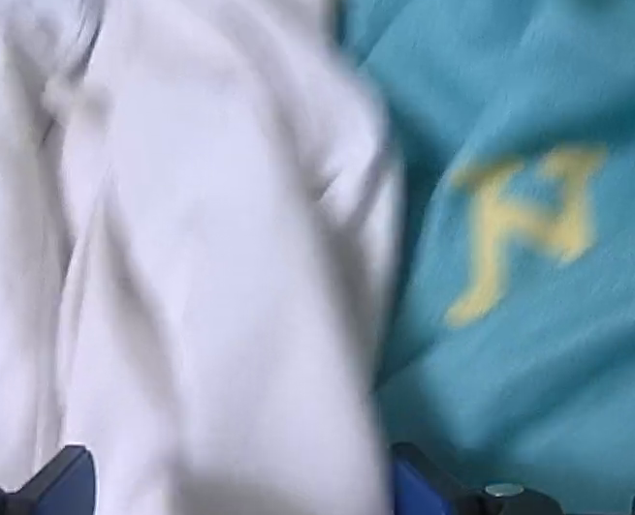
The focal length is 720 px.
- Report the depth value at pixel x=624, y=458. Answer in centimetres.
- 14.9 cm.
